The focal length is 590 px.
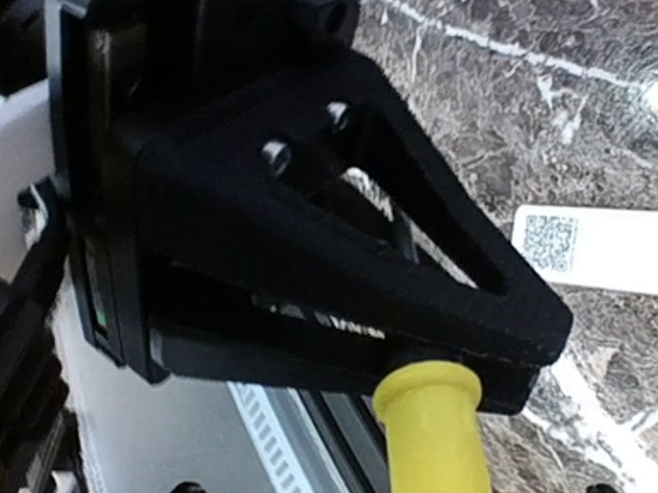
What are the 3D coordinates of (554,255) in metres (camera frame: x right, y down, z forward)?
(0.102, 0.005, 0.254)

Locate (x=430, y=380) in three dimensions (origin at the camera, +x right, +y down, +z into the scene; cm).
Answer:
(1.7, 2.2, 9.5)

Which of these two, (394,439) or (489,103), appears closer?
(394,439)

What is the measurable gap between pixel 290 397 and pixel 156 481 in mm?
253

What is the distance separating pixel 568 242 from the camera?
0.827ft

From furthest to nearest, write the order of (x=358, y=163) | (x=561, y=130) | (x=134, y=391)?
(x=134, y=391) → (x=561, y=130) → (x=358, y=163)

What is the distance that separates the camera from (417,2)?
373mm

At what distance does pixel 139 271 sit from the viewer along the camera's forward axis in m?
0.11

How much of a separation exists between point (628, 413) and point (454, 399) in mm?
189

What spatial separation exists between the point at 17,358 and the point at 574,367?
0.25m

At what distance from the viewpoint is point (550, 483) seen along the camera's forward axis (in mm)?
258

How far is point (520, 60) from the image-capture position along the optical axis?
0.30 meters

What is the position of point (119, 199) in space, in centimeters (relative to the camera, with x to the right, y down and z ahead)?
(-3.7, -0.8, 10.0)

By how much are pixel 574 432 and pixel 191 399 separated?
36.3cm

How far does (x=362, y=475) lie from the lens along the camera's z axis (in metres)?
0.35

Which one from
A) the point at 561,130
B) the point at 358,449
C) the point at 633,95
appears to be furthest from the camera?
the point at 358,449

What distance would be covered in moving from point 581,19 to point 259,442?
366mm

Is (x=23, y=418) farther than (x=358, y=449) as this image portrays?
No

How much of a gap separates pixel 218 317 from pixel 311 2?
0.223 feet

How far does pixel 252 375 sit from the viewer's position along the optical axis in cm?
12.1

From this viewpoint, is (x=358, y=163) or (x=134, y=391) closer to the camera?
(x=358, y=163)

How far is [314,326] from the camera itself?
12.1cm

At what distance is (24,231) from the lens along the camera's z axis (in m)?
0.11
